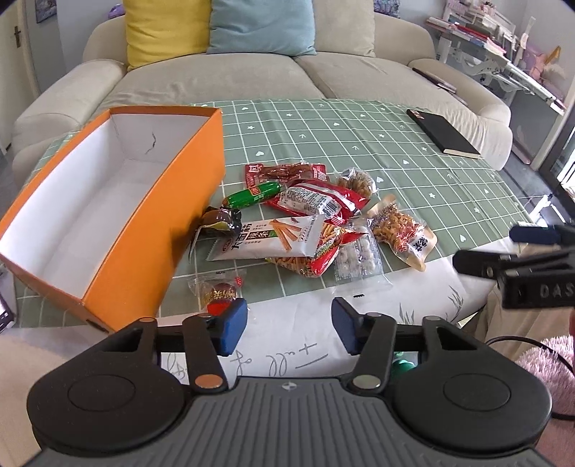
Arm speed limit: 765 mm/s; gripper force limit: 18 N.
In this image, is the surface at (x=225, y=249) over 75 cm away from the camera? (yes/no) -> No
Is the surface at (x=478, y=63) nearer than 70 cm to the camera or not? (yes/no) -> No
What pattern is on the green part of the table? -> It has a grid of thin, light lines.
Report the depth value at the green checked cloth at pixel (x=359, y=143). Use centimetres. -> 50.8
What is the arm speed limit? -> 765 mm/s
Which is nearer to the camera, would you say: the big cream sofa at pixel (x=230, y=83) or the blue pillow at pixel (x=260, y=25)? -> big cream sofa
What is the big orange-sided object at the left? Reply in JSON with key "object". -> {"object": "open box"}
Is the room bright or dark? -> Bright
